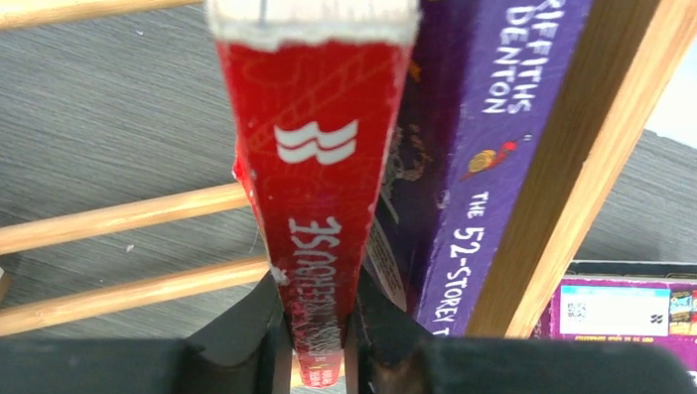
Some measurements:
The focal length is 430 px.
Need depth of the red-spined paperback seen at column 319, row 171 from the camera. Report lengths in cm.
~5.8 centimeters
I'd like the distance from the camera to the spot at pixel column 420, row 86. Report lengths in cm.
~7.6 centimeters
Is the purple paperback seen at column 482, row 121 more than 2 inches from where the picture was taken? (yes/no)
yes
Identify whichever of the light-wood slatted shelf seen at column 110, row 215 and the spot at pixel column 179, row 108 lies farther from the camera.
the spot at pixel column 179, row 108
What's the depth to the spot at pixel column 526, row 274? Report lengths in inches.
~4.8 inches
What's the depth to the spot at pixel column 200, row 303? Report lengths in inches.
~11.2 inches
